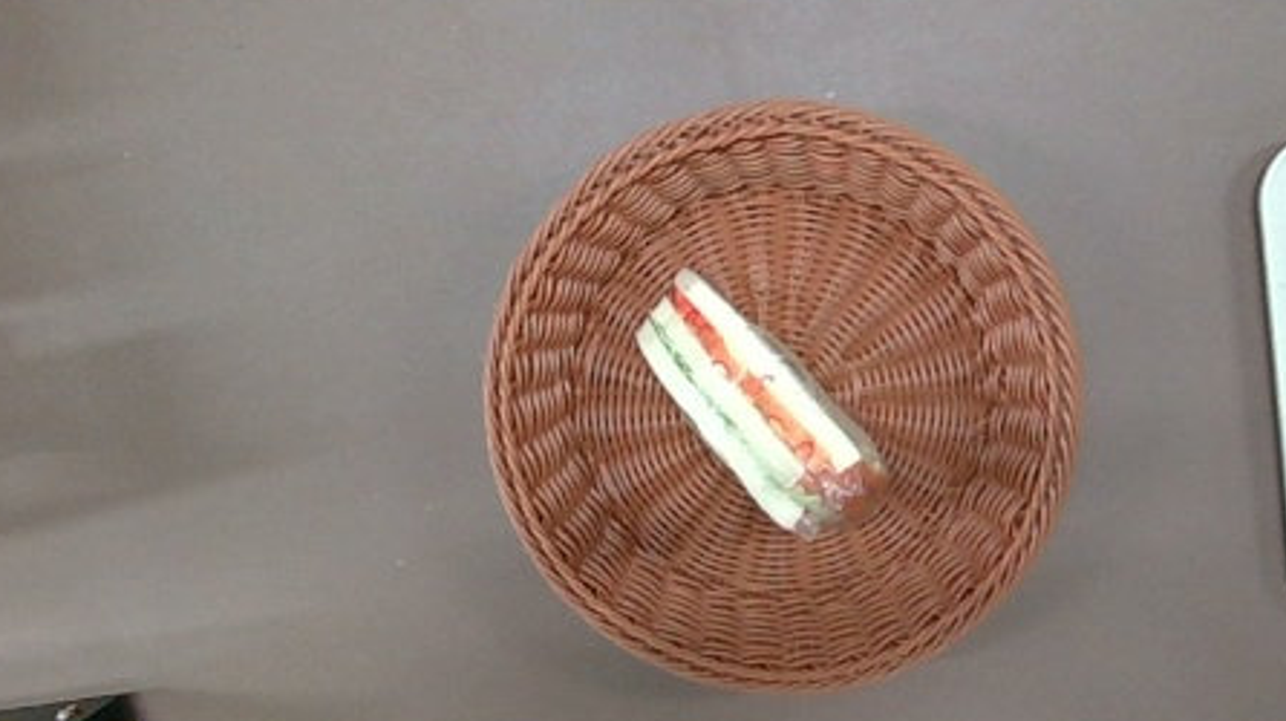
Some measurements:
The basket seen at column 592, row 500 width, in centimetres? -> Somewhere near 28.9 cm.
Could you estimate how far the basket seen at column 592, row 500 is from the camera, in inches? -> About 23.2 in.
